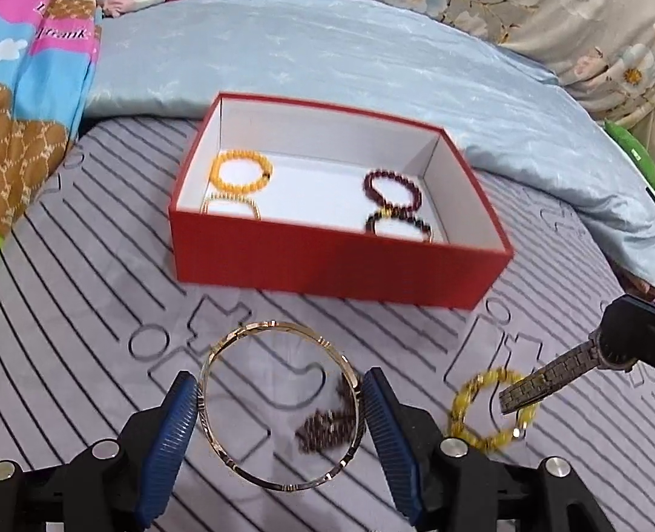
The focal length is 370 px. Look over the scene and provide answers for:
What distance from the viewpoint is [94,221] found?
10.07 inches

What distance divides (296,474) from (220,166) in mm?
271

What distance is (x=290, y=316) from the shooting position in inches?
9.53

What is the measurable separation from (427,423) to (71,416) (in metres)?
0.188

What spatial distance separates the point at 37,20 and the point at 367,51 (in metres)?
0.552

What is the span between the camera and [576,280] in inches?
13.65

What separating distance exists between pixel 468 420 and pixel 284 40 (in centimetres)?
61.2

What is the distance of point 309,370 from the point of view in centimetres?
22.0

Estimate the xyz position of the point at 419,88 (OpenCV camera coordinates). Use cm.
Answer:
(15.0, -27.4, 52.0)

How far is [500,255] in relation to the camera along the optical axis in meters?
0.234

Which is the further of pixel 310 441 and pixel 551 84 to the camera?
pixel 551 84

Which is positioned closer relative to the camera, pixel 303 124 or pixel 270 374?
pixel 270 374

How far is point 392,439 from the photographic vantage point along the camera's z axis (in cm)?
8.6

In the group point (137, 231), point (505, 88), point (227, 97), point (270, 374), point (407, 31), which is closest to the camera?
point (270, 374)

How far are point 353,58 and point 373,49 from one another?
4.24 inches

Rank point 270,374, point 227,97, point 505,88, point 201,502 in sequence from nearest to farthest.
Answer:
point 201,502
point 270,374
point 227,97
point 505,88

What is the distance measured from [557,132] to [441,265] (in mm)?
618

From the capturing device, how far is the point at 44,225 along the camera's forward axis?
0.240 metres

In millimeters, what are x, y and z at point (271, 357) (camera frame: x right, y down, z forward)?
(-33, 56, 219)

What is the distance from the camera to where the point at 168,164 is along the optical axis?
323 millimetres

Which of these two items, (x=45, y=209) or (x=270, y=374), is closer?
(x=270, y=374)

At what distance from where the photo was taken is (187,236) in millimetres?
208

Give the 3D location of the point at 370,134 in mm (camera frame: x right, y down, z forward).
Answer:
(46, -132, 357)
